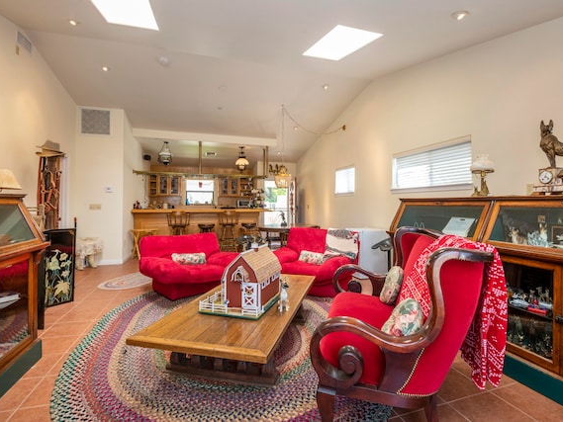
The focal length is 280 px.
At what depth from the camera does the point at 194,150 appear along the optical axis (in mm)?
8147

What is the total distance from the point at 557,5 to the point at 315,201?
598 cm

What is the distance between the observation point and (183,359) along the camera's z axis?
2.03 meters

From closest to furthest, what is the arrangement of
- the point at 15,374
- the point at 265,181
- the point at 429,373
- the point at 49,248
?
the point at 429,373, the point at 15,374, the point at 49,248, the point at 265,181

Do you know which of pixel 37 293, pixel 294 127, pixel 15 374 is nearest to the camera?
pixel 15 374

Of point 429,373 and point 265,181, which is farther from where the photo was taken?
point 265,181

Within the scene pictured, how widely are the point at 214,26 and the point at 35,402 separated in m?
3.48

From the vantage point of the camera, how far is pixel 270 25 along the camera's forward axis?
9.69 feet

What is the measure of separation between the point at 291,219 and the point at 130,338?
8.19m

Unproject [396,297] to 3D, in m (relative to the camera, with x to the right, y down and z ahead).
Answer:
(0.83, 0.63, 2.00)

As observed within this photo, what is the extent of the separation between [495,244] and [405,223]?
110 centimetres

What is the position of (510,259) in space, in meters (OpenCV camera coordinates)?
(1.65, 0.35, 1.96)

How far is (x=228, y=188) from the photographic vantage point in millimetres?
9207

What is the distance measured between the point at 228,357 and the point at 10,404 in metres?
1.39

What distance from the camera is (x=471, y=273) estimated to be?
3.82ft

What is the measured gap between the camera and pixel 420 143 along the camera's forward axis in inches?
160

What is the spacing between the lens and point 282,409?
1660mm

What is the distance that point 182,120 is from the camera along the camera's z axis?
631 centimetres

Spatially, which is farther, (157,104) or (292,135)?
(292,135)

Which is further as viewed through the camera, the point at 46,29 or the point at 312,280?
the point at 46,29

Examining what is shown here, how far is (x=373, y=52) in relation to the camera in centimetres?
357

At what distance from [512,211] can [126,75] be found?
555 cm

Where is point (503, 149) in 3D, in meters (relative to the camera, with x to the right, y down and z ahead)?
(2.40, -0.66, 2.95)
